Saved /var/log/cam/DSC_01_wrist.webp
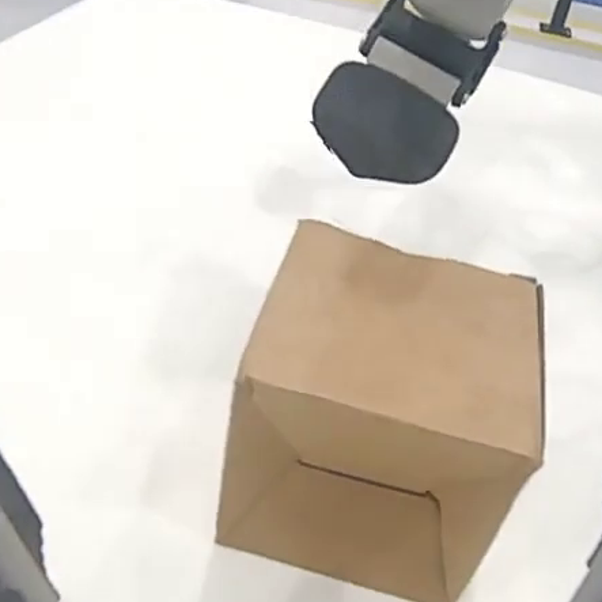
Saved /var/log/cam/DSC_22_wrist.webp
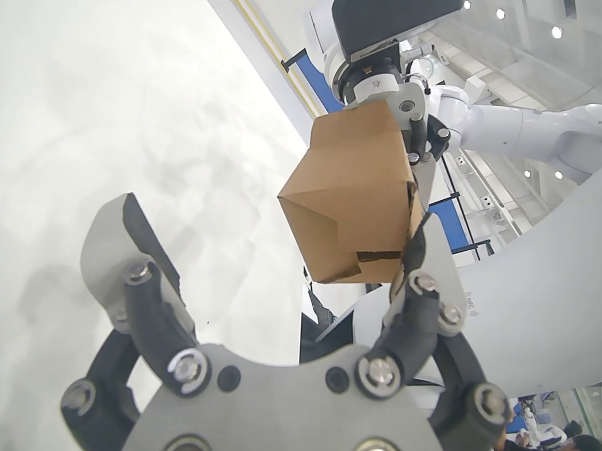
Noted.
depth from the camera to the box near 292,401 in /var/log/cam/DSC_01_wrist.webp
16.3 cm

